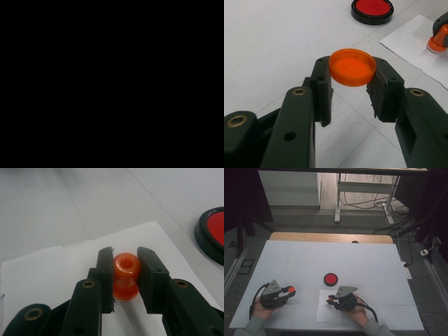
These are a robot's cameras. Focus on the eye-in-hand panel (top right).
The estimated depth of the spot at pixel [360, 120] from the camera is 15.3 centimeters.
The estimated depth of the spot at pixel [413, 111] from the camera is 6.6 centimeters.
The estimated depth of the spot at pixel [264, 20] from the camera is 24.1 centimeters.
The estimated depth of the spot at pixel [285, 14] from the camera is 25.1 centimeters.
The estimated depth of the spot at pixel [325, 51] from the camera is 20.5 centimeters.
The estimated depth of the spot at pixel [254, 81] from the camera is 17.7 centimeters.
